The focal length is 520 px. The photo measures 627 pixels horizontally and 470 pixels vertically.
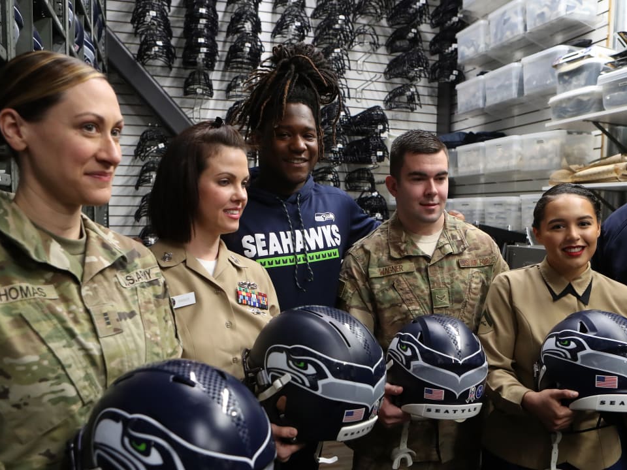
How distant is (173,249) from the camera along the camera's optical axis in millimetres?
1805

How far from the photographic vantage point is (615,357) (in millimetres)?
1616

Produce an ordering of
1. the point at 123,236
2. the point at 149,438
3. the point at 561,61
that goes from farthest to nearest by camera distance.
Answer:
1. the point at 561,61
2. the point at 123,236
3. the point at 149,438

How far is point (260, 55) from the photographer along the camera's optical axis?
18.4 feet

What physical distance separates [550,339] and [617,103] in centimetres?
246

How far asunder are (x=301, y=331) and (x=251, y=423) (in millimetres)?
462

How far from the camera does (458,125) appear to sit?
6538 millimetres

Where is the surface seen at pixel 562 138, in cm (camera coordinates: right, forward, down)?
(214, 435, -84)

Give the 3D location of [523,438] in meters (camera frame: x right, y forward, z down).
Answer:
(0.76, 1.84, 0.74)

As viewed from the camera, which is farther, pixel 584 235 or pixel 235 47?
pixel 235 47

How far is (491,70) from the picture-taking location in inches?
226

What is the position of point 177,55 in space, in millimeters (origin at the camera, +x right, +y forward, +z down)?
(-1533, 5930, -2033)

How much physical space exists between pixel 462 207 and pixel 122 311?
4633 millimetres

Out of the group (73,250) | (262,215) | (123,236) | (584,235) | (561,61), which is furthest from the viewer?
(561,61)

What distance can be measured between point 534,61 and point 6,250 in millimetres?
4608

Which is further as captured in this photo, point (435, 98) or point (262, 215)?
point (435, 98)

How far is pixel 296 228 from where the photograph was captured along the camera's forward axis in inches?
90.8

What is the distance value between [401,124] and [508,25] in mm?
2025

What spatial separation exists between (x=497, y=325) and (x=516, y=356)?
14 centimetres

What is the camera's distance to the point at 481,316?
211 cm

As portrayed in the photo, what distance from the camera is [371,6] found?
6121 mm

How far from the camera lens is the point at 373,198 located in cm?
585

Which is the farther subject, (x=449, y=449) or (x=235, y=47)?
(x=235, y=47)
